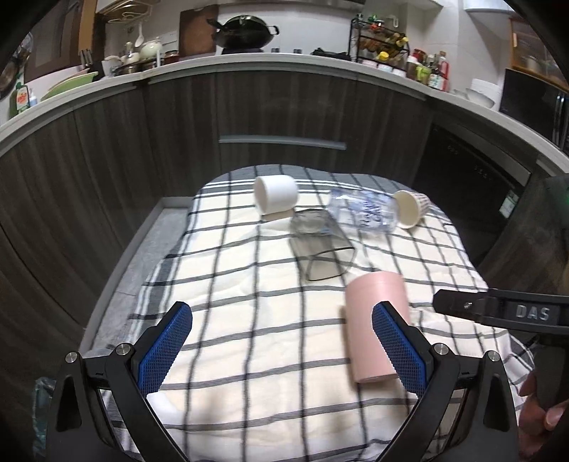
The depth of pixel (242,282) is two hundred eighty-four millimetres.
The camera sees pixel (289,239) at a depth of three hundred forty-eight millimetres.
distance from pixel (296,310) to pixel (242,282) is roughly eighty-one millimetres
Relative to the camera, pixel (416,235) sits at a depth of three hundred eighty-three millimetres.
Of the two, pixel (212,348) and pixel (296,310), the one nearest the camera is pixel (212,348).
